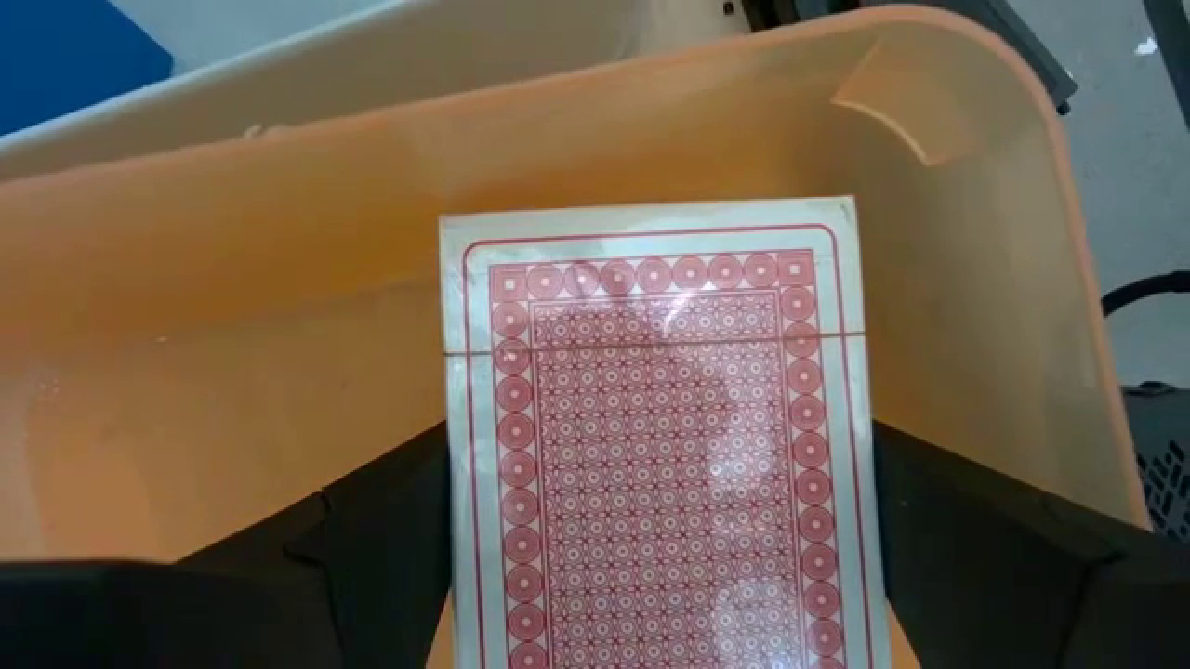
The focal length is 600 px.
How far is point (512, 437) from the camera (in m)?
0.09
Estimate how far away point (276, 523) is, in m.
0.07
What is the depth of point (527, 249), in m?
0.09
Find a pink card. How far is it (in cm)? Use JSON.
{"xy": [666, 539], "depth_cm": 8.9}
